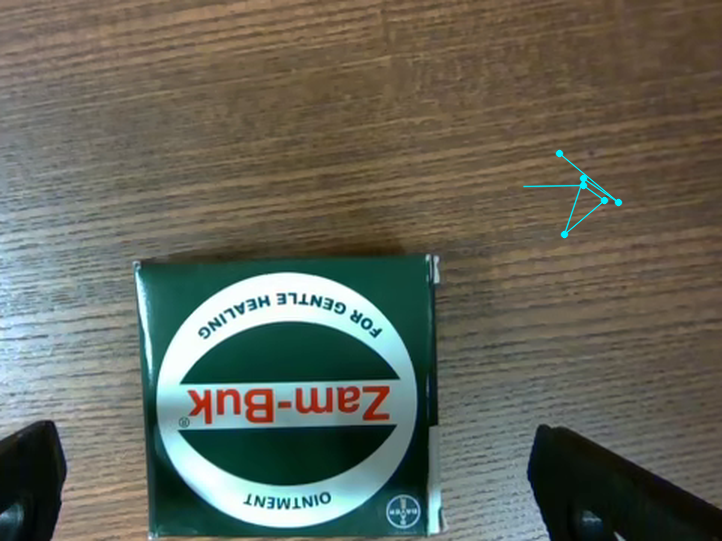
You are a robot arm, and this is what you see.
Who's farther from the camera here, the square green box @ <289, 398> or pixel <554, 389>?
pixel <554, 389>
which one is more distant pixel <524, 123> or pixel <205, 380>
pixel <524, 123>
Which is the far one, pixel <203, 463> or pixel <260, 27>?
pixel <260, 27>
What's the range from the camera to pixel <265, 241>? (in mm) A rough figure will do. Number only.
128
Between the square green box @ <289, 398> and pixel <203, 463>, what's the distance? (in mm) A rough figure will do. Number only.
23
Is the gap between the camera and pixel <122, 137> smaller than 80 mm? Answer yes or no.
no
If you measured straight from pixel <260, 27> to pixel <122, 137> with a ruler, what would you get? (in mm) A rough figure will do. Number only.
46
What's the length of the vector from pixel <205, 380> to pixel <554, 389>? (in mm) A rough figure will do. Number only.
92
